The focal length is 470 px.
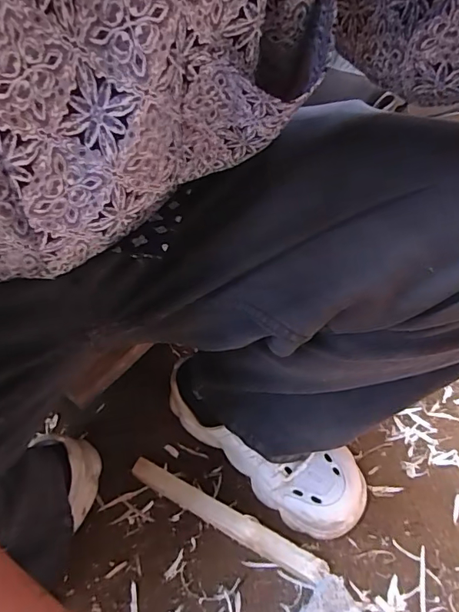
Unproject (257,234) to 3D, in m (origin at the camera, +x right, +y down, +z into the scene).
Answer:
(0.019, -0.050, 0.327)

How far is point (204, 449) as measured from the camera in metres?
0.64

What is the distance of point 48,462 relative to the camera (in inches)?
20.84

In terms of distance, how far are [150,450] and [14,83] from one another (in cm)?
55.6

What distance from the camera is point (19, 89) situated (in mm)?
175

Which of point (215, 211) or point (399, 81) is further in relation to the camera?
point (215, 211)

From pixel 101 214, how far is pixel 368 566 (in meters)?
0.47

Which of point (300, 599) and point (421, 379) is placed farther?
point (300, 599)

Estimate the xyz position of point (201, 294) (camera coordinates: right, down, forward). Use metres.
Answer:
(-0.021, -0.009, 0.348)

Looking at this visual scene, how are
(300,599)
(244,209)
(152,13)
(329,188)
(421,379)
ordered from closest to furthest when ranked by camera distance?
(152,13), (329,188), (244,209), (421,379), (300,599)

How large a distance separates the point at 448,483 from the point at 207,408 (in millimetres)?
289

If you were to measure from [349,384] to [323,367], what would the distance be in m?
0.03

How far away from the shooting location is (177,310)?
36.0cm

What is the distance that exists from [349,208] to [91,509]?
20.20 inches

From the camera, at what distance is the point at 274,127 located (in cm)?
25.5

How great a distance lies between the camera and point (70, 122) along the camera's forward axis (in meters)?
0.20

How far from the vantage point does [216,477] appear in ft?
2.02

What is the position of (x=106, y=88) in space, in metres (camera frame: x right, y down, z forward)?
(-0.051, -0.091, 0.194)

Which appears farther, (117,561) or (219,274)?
(117,561)

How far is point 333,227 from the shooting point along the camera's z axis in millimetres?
296

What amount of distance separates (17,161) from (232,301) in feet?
0.60

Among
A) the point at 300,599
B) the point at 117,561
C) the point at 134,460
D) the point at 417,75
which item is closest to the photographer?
the point at 417,75

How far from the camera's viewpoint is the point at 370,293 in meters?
0.29
